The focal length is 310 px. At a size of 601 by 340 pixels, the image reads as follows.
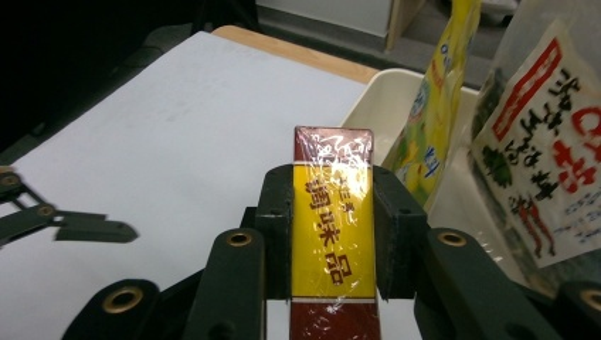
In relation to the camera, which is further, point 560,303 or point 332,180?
point 332,180

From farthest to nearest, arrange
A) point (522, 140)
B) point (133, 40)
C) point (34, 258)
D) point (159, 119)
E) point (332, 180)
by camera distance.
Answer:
point (133, 40) → point (159, 119) → point (34, 258) → point (522, 140) → point (332, 180)

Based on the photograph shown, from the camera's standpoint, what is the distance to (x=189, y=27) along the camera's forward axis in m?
1.721

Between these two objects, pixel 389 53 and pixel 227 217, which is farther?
pixel 389 53

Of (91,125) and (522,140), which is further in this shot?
(91,125)

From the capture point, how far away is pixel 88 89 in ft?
4.256

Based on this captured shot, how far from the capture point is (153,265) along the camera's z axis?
29.0cm

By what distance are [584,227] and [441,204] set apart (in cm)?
14.9

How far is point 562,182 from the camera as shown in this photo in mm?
164

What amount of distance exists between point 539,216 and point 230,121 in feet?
1.079

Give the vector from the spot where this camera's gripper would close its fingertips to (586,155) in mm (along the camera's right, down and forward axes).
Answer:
(129, -16, 34)

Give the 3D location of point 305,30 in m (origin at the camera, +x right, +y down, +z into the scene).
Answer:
(0.034, -0.738, 1.612)

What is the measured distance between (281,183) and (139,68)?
66.94 inches

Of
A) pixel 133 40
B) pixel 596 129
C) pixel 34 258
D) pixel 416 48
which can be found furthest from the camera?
pixel 416 48

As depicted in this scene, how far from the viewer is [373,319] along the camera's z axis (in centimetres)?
8.5

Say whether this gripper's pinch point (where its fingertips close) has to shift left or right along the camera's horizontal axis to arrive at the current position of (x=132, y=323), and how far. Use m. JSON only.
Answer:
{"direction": "left", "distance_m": 0.037}

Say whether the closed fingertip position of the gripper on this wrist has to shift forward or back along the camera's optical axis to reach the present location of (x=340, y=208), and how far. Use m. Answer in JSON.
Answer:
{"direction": "back", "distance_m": 0.020}

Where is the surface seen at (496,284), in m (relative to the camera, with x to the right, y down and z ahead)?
(0.036, 0.021, 0.056)

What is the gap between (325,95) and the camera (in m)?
0.414

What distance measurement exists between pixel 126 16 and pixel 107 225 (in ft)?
4.554

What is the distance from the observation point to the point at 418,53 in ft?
4.759

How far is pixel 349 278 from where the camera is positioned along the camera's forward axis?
8.7 centimetres

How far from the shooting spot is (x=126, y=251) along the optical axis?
0.300 meters

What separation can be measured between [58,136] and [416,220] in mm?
477

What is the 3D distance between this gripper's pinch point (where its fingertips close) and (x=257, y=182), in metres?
0.233

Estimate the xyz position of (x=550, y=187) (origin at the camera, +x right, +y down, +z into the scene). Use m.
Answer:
(0.143, 0.010, 0.173)

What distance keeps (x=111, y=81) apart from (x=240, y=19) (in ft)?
2.222
